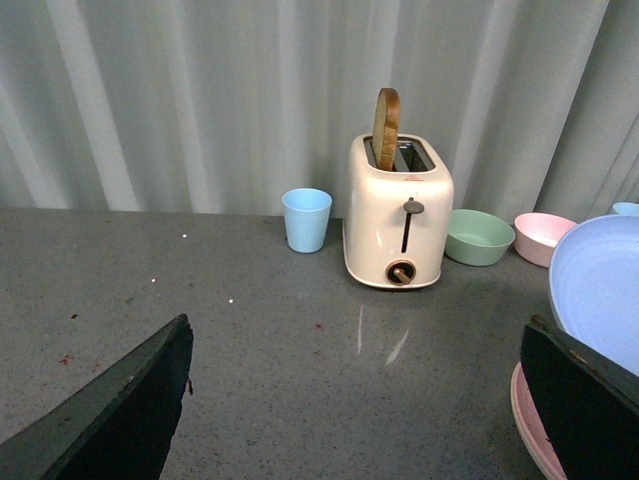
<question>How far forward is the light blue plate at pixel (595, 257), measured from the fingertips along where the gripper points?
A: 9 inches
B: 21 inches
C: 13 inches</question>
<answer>A</answer>
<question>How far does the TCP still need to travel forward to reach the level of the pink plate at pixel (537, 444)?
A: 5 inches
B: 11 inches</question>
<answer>A</answer>
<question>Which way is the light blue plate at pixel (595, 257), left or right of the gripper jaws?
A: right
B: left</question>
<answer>A</answer>
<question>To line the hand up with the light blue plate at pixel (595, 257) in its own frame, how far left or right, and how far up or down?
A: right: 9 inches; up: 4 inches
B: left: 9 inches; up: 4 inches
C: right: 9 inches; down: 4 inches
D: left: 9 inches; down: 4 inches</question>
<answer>C</answer>
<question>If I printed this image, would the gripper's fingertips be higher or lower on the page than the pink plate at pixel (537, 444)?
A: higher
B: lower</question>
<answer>A</answer>
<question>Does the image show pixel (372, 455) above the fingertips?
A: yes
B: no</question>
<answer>B</answer>
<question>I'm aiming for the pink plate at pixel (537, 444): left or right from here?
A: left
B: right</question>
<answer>B</answer>
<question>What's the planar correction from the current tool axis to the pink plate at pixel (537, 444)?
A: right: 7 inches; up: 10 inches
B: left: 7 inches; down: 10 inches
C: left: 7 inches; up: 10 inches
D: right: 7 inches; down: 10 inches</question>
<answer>D</answer>
